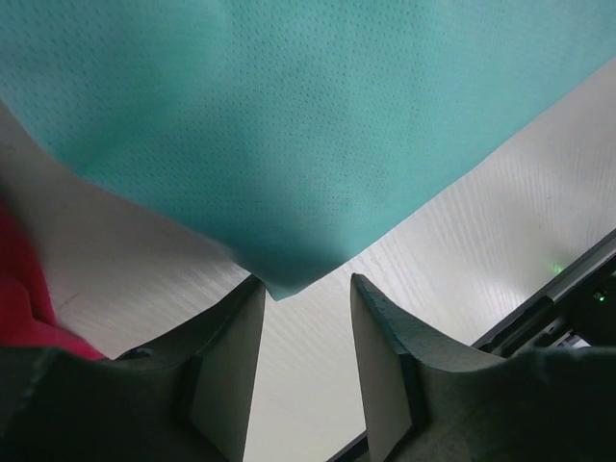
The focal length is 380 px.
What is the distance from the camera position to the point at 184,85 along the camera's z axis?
0.077 metres

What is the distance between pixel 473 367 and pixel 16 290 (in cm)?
12.1

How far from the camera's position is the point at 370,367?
0.110 metres

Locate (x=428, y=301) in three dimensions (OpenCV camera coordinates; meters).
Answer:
(0.075, 0.041, 0.240)

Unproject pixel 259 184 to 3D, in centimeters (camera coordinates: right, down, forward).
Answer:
(-1.3, -1.4, 9.8)

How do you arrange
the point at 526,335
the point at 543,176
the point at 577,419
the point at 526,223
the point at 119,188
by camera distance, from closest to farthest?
1. the point at 577,419
2. the point at 119,188
3. the point at 543,176
4. the point at 526,223
5. the point at 526,335

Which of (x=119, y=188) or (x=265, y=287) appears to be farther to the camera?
(x=265, y=287)

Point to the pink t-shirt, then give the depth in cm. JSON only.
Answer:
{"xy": [21, 289], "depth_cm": 10.9}

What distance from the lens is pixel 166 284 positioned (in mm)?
143

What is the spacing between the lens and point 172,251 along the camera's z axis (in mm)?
136

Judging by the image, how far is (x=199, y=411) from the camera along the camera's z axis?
0.069 meters

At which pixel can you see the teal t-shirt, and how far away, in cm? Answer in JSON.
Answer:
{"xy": [289, 144], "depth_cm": 9.6}

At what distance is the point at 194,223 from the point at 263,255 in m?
0.026

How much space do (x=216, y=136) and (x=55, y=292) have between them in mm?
84

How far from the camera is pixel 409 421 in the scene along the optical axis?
0.214 feet

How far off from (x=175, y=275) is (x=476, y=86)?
0.395ft

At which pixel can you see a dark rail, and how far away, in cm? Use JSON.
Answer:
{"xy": [577, 289], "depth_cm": 34.0}

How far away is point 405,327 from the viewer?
0.297ft

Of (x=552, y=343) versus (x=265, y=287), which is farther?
(x=552, y=343)

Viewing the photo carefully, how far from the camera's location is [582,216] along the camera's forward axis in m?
0.273
